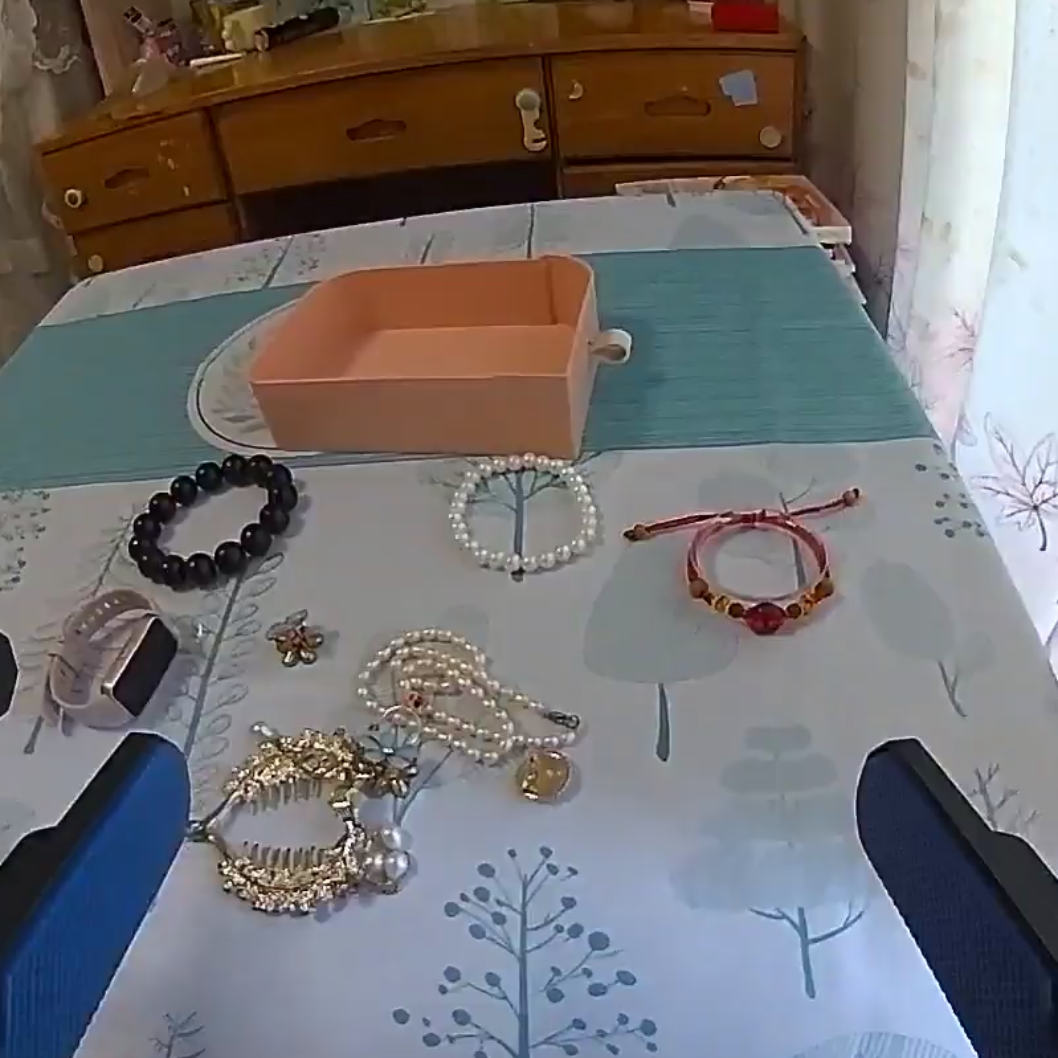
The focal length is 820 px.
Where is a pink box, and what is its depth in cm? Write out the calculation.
Location: (423, 333)
Opposite edges: (259, 351), (625, 357)
Apparent size = sqrt((625 - 259)^2 + (357 - 351)^2) = 366 px
Actual size: about 20.4 cm
Depth = focal length * actual size / apparent size = 820 * 20.4 / 366 = 45.7 cm
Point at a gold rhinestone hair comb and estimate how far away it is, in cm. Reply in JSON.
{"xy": [327, 769], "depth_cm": 28.5}
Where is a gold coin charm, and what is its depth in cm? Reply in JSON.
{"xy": [548, 775], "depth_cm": 27.4}
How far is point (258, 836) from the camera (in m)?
0.268
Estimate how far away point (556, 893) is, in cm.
24.3
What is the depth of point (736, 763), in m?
0.270
